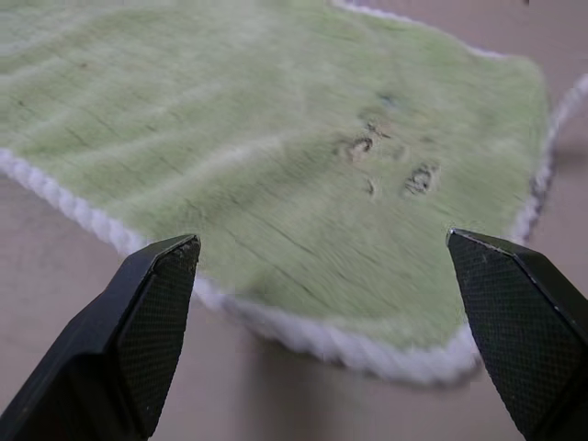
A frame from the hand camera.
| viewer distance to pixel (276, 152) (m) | 0.162 |
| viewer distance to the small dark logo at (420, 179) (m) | 0.159 |
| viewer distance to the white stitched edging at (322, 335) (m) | 0.116 |
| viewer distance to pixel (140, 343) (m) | 0.064 |
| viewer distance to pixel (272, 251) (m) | 0.131 |
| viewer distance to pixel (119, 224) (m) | 0.137 |
